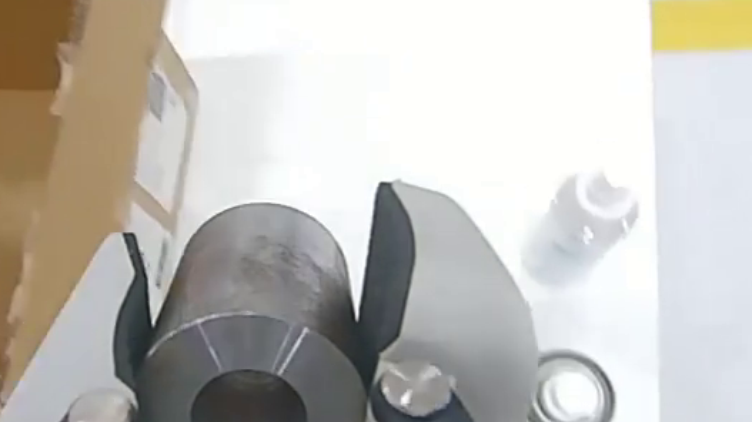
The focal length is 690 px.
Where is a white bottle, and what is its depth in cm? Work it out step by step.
Pixel: (582, 223)
Endpoints: (545, 211), (609, 250)
Size in the image = √((609 − 545)² + (250 − 211)²) = 75 px
Physical size ≈ 3.5 cm
Depth = focal length × physical size ÷ size in the image = 690 × 3.5 ÷ 75 = 32.2 cm
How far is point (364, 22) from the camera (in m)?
0.479
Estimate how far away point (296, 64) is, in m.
0.482
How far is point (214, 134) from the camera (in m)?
0.479
